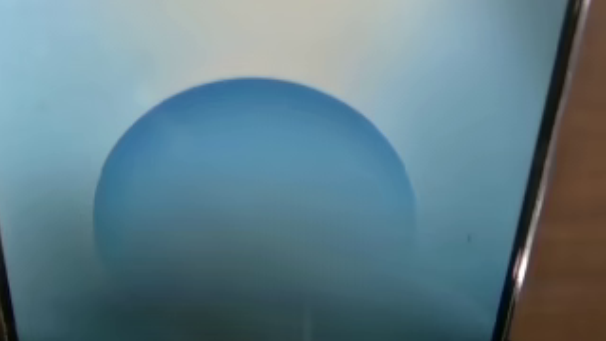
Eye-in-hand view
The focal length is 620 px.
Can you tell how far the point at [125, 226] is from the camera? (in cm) approximately 7.8 cm
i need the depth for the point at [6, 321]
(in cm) approximately 8.2 cm
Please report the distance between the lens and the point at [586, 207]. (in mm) approximately 91 mm
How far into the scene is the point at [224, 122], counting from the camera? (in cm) approximately 7.4 cm
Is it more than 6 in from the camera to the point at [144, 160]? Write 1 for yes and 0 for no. 0
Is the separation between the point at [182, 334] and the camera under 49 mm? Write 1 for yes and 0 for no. 0
